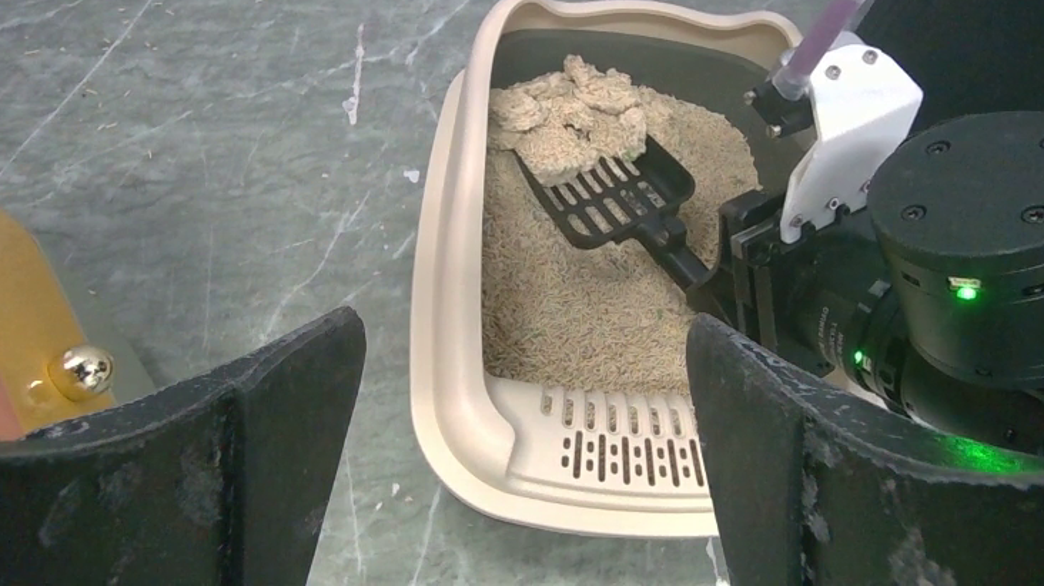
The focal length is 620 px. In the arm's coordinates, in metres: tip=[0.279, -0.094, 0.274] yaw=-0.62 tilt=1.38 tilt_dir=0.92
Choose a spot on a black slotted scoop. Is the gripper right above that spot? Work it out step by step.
Black slotted scoop: at (615, 204)
Going straight down, the gripper lands at: (479, 449)
Error right in the image ≈ 0.085 m
Error up in the image ≈ 0.174 m
Image right, in the arm's axes = (cos(yaw), sin(yaw)) = (cos(-0.62), sin(-0.62)) = (0.814, -0.581)
Image up, in the arm's axes = (-sin(yaw), cos(yaw)) = (0.581, 0.814)
Move = error right × image right + error up × image up = 0.085 × (0.814, -0.581) + 0.174 × (0.581, 0.814) = (0.170, 0.092) m
Goal = tip + move = (0.279, -0.094) + (0.170, 0.092) = (0.449, -0.002) m
Length of the move = √(0.170² + 0.092²) = 0.193 m
Lined up (within 0.02 m)? 0.193 ≥ 0.02, so no
